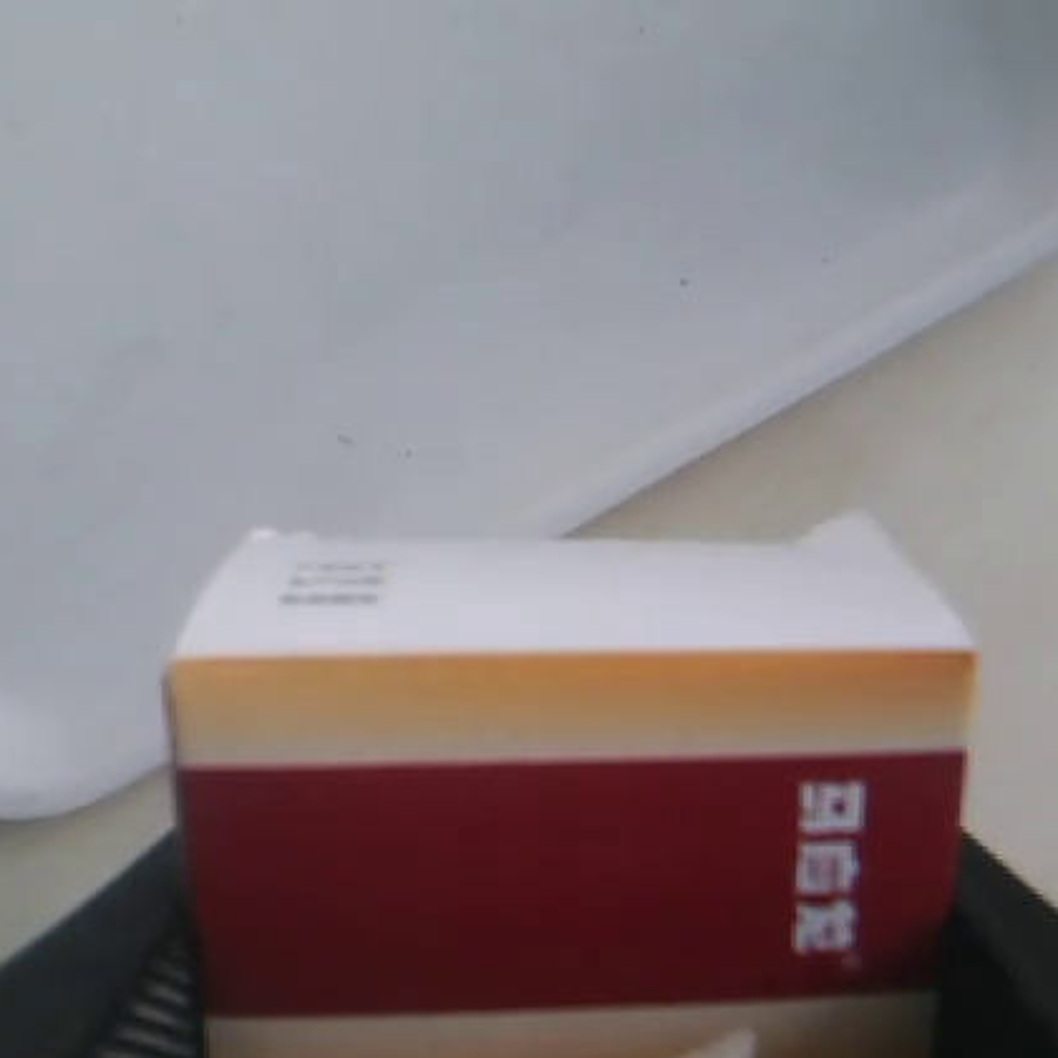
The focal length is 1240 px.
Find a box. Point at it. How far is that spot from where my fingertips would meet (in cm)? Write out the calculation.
Where the fingertips would meet: at (592, 879), depth: about 12.0 cm
Box: at (568, 860), depth: about 9.0 cm
Ahead = object depth - fingertip depth = 9.0 - 12.0 = -3.0 cm
Right of the fingertips: about -0.2 cm
Down from the fingertips: about -0.9 cm
Total distance = sqrt(ahead^2 + right^2 + down^2) = sqrt((-3.0)^2 + (-0.2)^2 + (-0.9)^2) = 3.1 cm
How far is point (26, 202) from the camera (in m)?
0.227
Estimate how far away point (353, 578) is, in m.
0.102
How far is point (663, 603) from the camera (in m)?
0.098
